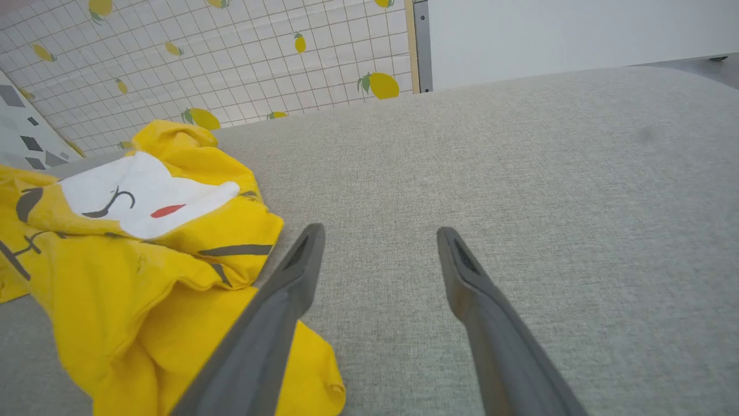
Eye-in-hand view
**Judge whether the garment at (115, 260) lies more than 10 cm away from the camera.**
Yes

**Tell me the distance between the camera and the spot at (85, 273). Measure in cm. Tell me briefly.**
Maybe 16 cm.

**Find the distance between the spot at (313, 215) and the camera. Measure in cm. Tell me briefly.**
Roughly 20 cm.

